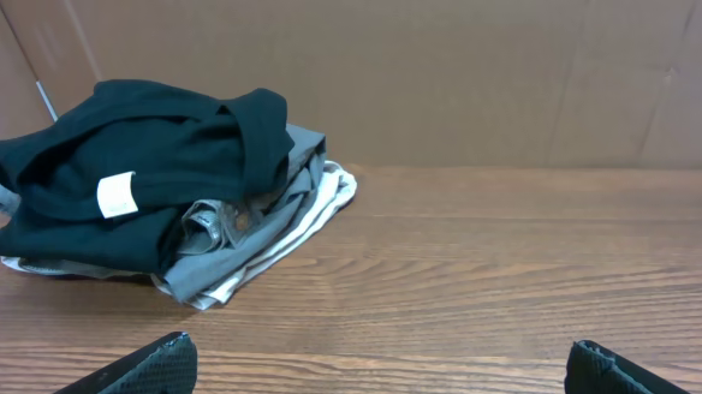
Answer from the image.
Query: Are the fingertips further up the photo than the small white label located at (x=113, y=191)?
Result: No
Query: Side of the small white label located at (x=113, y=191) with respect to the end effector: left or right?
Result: Left
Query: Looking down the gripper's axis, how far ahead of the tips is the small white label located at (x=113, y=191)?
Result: About 8.3 inches
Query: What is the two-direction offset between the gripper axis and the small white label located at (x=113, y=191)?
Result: Left 8.3 inches; down 1.7 inches
